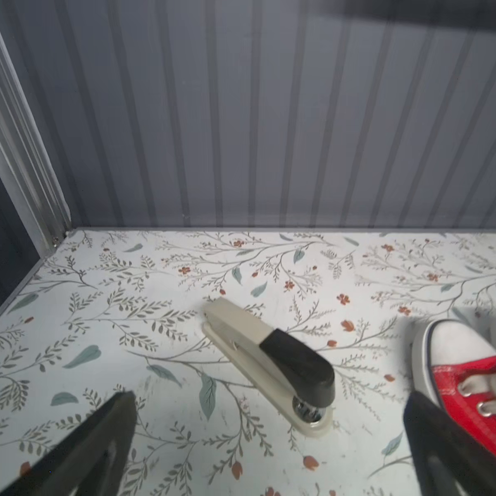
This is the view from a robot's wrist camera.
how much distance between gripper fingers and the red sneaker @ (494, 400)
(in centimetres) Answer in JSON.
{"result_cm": 22.8}
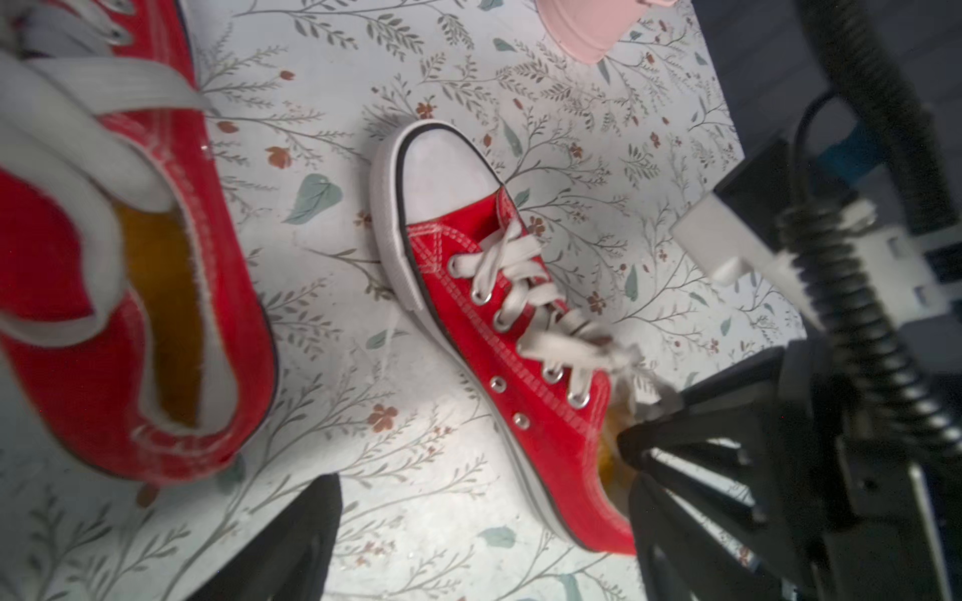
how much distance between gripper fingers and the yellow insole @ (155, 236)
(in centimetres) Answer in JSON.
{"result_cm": 12.6}
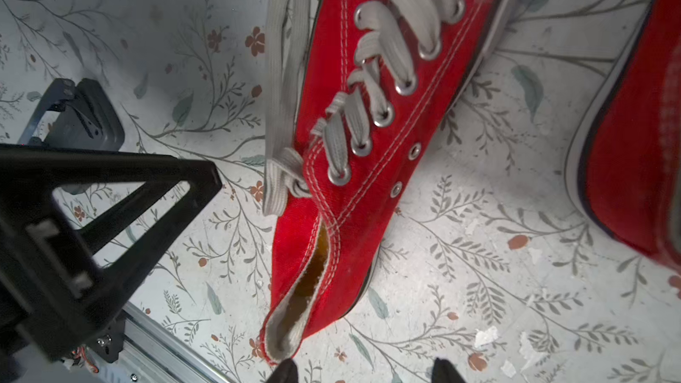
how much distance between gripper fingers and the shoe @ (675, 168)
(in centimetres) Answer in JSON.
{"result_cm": 11.2}
